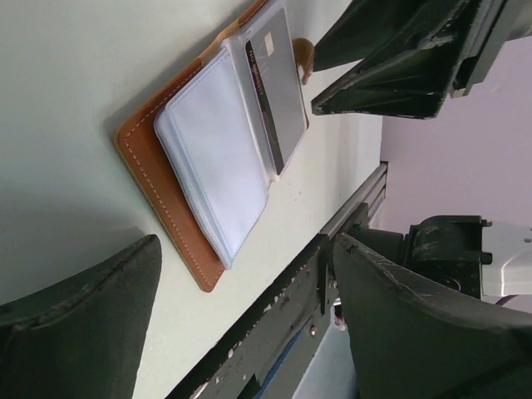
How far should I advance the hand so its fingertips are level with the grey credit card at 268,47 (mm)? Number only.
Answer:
110
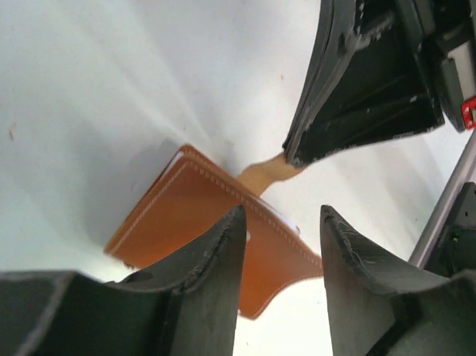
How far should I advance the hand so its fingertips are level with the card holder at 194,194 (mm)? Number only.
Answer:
13
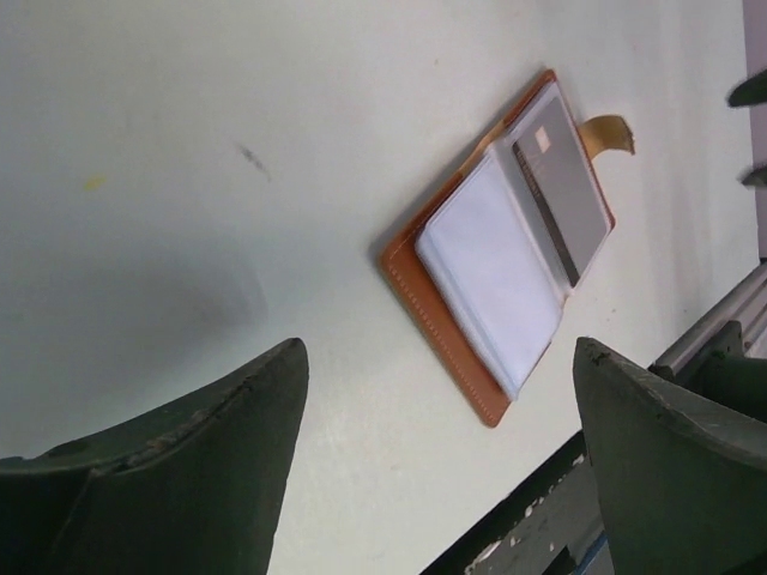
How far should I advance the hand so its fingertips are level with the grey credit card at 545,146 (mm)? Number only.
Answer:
133
